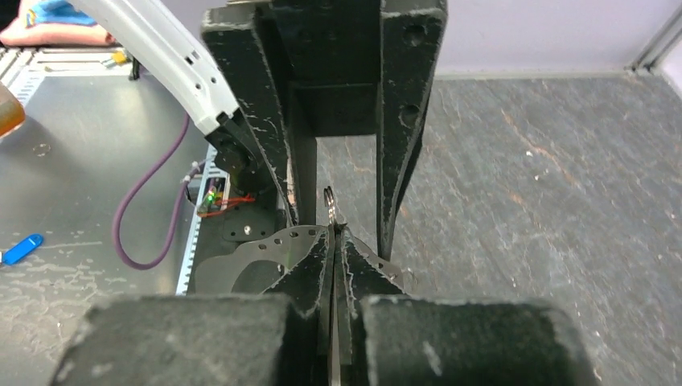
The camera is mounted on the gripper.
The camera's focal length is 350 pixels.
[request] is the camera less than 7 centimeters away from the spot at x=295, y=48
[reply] nope
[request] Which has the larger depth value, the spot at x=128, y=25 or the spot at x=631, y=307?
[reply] The spot at x=631, y=307 lies farther out.
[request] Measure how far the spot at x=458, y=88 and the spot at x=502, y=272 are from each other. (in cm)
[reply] My estimate is 35.1 centimeters.
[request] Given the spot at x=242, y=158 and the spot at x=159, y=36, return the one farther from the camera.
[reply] The spot at x=242, y=158 lies farther out.
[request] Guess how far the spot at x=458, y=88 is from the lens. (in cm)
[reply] I'd estimate 63.5 centimeters.
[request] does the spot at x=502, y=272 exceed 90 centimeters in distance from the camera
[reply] nope
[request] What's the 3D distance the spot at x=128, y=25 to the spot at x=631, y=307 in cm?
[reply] Just about 64.0 centimeters.
